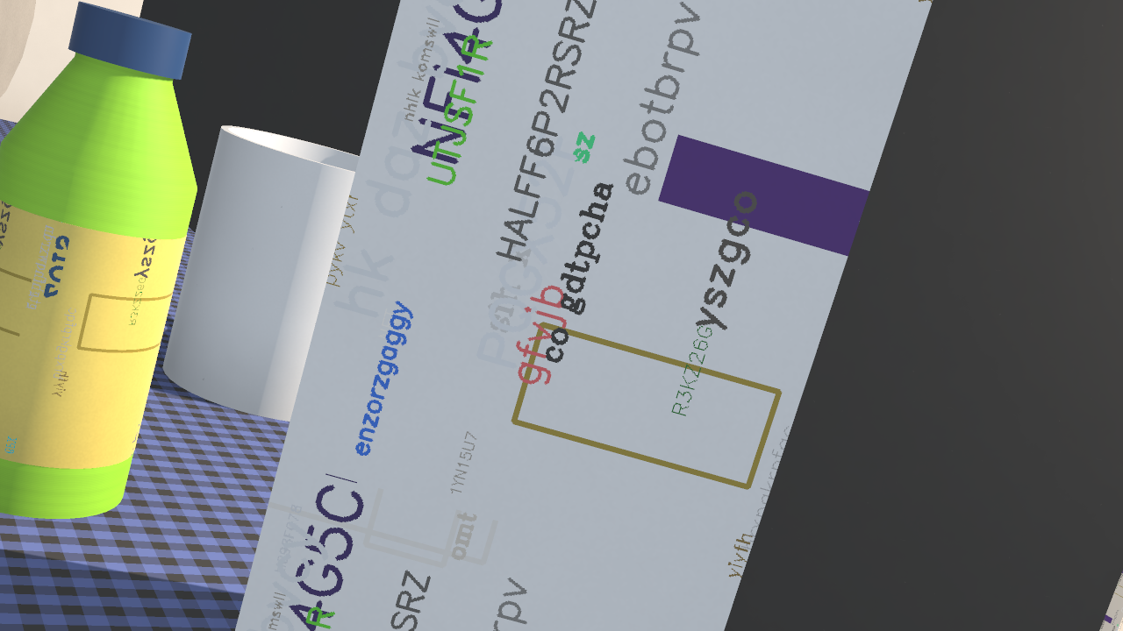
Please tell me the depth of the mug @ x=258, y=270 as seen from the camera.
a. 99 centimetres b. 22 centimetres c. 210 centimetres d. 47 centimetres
d.
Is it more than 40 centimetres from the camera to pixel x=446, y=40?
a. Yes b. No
b.
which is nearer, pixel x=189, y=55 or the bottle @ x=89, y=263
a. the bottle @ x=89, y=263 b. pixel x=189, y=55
a.
